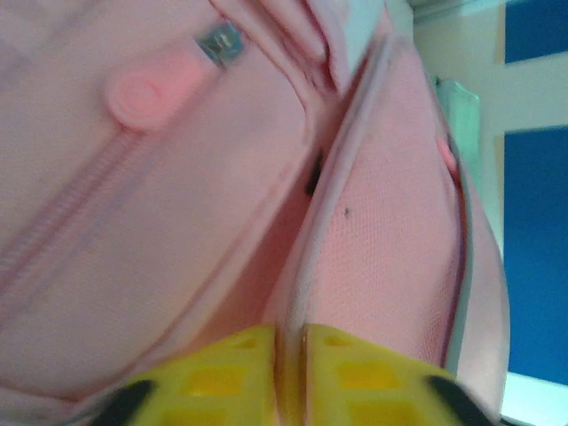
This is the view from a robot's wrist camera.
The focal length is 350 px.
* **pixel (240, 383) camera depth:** 65 millimetres
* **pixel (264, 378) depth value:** 67 millimetres
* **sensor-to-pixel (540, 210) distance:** 561 millimetres
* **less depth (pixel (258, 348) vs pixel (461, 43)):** Pixel (258, 348)
